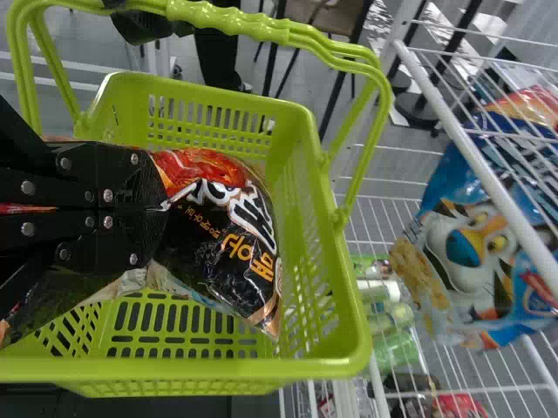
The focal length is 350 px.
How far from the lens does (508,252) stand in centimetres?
38.4

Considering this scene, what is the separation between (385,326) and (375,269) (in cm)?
13.3

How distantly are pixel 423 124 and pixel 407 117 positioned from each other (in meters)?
0.108

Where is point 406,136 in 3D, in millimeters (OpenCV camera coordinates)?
(745, -427, 2063)

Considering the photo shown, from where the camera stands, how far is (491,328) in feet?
1.339

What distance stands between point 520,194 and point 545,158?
0.048 meters

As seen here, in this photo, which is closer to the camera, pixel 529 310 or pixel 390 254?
pixel 529 310

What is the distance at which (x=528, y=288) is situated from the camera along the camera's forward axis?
1.192 ft

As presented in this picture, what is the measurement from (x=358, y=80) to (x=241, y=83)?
94.1 centimetres

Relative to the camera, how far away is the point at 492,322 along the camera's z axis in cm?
39.9

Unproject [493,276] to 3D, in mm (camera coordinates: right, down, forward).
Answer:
(243, 81, 393)

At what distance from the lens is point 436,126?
210.7 centimetres

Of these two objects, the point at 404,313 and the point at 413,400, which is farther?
the point at 404,313

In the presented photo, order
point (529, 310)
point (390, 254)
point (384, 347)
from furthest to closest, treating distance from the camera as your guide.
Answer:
point (384, 347) > point (390, 254) > point (529, 310)

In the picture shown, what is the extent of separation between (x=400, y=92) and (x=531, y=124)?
2118 mm

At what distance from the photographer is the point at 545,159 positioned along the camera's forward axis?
381 millimetres

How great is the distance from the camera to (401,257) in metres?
0.519

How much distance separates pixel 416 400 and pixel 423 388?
0.073 metres

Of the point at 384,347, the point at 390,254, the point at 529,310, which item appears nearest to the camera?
the point at 529,310

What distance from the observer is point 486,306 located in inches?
15.67

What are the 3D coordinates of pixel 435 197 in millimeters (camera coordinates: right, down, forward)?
(217, -14, 488)

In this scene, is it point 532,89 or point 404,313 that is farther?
point 404,313

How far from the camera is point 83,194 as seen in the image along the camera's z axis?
0.118m
